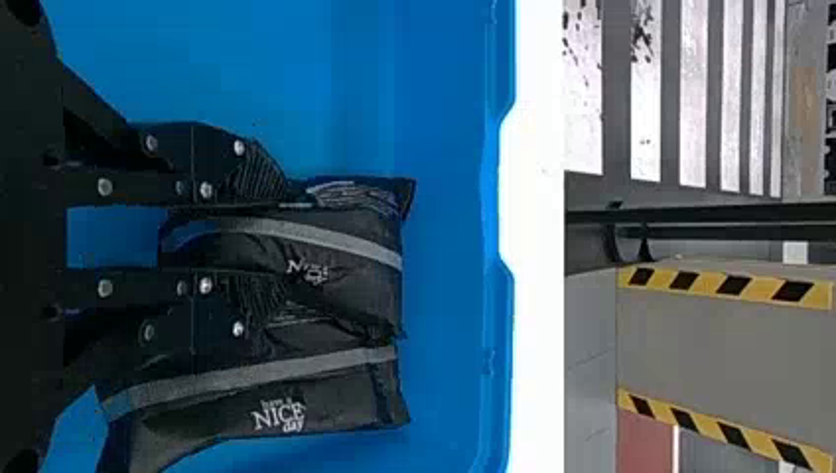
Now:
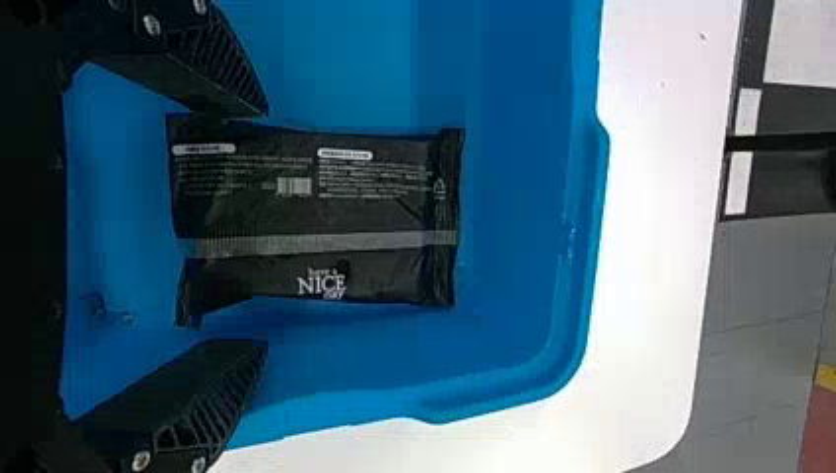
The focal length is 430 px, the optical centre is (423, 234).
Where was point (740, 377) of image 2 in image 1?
[569, 414]
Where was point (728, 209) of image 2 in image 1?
hidden
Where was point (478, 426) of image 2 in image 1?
out of view
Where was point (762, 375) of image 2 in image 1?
[583, 409]
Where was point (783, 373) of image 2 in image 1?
[597, 404]
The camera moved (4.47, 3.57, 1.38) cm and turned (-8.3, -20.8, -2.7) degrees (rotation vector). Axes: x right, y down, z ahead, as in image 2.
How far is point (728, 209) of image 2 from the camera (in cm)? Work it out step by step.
In image 1: hidden, so can't triangulate
Estimated depth ≈ 141.1 cm
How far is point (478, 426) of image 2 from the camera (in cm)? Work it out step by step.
In image 1: out of view, so can't triangulate
Estimated depth ≈ 26.9 cm
